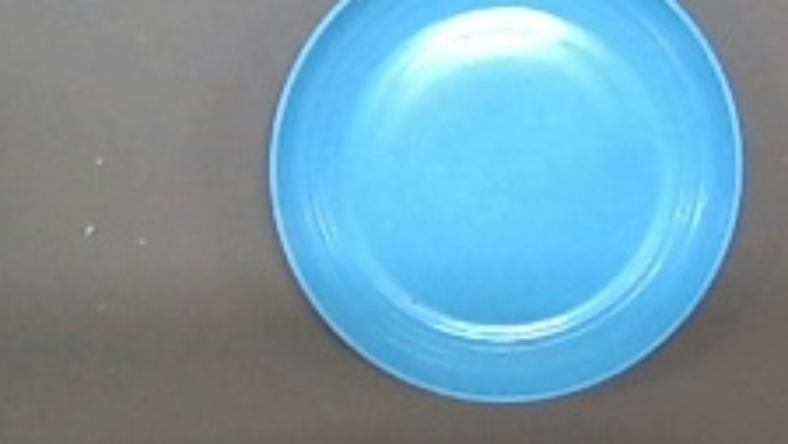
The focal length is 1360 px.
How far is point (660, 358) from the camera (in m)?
0.608
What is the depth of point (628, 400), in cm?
60.9
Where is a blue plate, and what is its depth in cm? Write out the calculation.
Pixel: (506, 148)
Edges: (271, 167), (740, 167)
Apparent size = 740 - 271 = 469 px
Real size ≈ 20.0 cm
Distance from the camera = focal length * real size / apparent size = 1360 * 20.0 / 469 = 58.0 cm
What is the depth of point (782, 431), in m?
0.615
